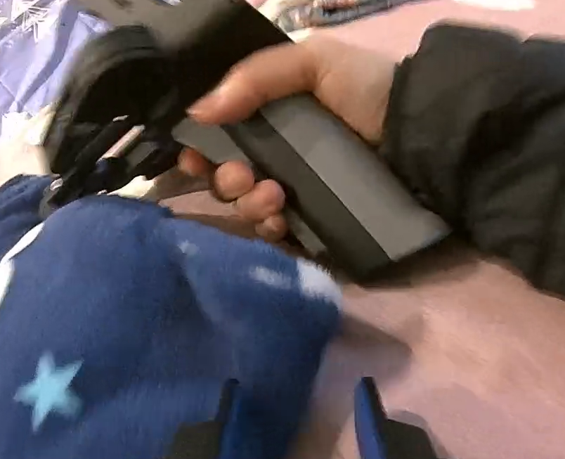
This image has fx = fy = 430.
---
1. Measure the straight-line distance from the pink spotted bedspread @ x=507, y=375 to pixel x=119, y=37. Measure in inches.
About 7.2 in.
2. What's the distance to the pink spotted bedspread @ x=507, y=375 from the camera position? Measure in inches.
About 4.5 in.
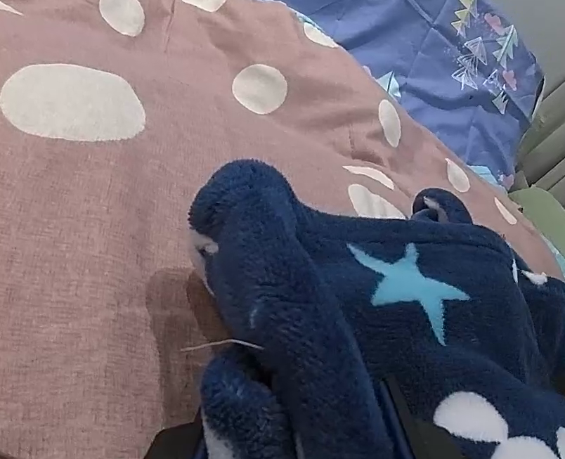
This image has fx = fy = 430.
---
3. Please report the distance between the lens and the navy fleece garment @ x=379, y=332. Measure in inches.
About 4.8 in.
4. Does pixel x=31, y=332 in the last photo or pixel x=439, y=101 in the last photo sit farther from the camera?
Pixel x=439, y=101 in the last photo.
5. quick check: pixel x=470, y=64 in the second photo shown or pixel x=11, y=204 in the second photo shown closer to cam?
Pixel x=11, y=204 in the second photo shown.
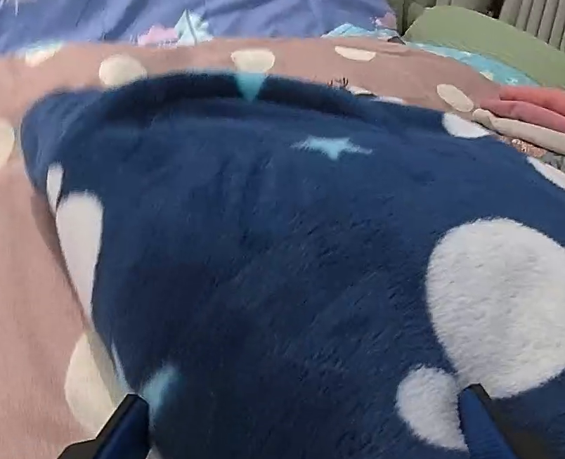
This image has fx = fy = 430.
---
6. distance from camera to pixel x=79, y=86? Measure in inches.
About 19.8 in.
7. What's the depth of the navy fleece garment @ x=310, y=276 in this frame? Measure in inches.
About 4.9 in.
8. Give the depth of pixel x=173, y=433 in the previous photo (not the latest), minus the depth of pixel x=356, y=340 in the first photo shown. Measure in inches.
-2.0 in.
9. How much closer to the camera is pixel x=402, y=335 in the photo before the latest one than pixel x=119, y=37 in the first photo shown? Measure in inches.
1.0 in.
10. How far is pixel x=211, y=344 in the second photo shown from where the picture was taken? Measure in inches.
About 4.8 in.
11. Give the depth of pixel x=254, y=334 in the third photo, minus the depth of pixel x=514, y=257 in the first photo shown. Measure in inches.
-0.8 in.
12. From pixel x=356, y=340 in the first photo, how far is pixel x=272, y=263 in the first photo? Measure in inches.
About 1.6 in.
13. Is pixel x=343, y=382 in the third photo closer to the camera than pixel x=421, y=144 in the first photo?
Yep.
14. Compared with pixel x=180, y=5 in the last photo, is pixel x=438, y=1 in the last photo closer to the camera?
Nope.
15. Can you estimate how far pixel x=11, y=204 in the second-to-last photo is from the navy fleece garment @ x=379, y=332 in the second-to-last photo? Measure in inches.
About 4.5 in.
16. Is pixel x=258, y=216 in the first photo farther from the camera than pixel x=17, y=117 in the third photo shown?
Nope.
